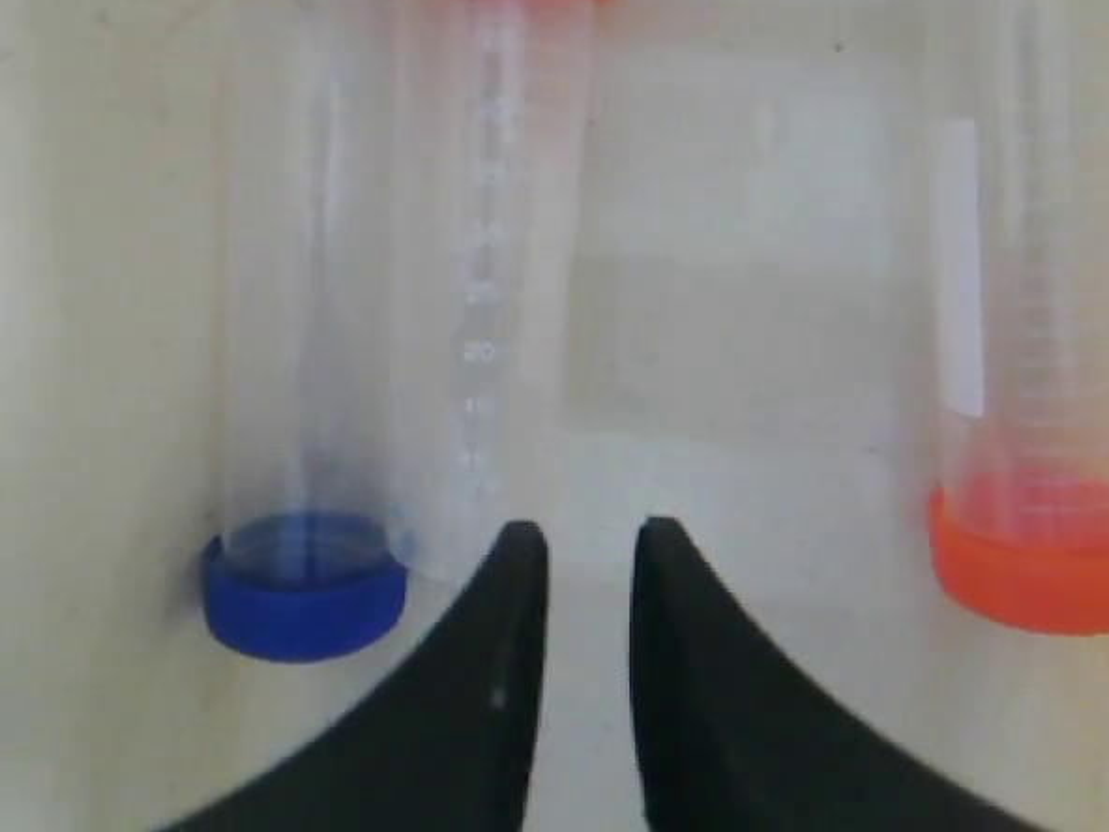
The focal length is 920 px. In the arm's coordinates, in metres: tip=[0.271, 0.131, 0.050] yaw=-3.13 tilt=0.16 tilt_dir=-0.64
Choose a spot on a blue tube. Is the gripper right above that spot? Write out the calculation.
Blue tube: pixel (310, 403)
Where the gripper would land: (627, 442)
Offset right in the image ~ -0.060 m
Offset up in the image ~ 0.006 m
Image right, in the arm's axes = (cos(yaw), sin(yaw)) = (cos(-3.13), sin(-3.13)) = (-1.000, -0.012)
Image up, in the arm's axes = (-sin(yaw), cos(yaw)) = (0.012, -1.000)
Move = offset right * image right + offset up * image up = -0.060 * (-1.000, -0.012) + 0.006 * (0.012, -1.000) = (0.060, -0.005) m
New position = tip + move = (0.271, 0.131) + (0.060, -0.005) = (0.331, 0.126) m
Length of the move = sqrt(0.060**2 + (-0.005)**2) = 0.060 m
Lined up (within 0.02 m)? 0.060 >= 0.02, so no
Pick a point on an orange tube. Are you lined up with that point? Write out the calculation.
Orange tube: pixel (497, 214)
Where the gripper would land: (627, 442)
Offset right in the image ~ -0.026 m
Offset up in the image ~ 0.042 m
Image right, in the arm's axes = (cos(yaw), sin(yaw)) = (cos(-3.13), sin(-3.13)) = (-1.000, -0.012)
Image up, in the arm's axes = (-sin(yaw), cos(yaw)) = (0.012, -1.000)
Move = offset right * image right + offset up * image up = -0.026 * (-1.000, -0.012) + 0.042 * (0.012, -1.000) = (0.027, -0.042) m
New position = tip + move = (0.271, 0.131) + (0.027, -0.042) = (0.298, 0.089) m
Length of the move = sqrt(0.027**2 + (-0.042)**2) = 0.050 m
Lined up (within 0.02 m)? 0.050 >= 0.02, so no
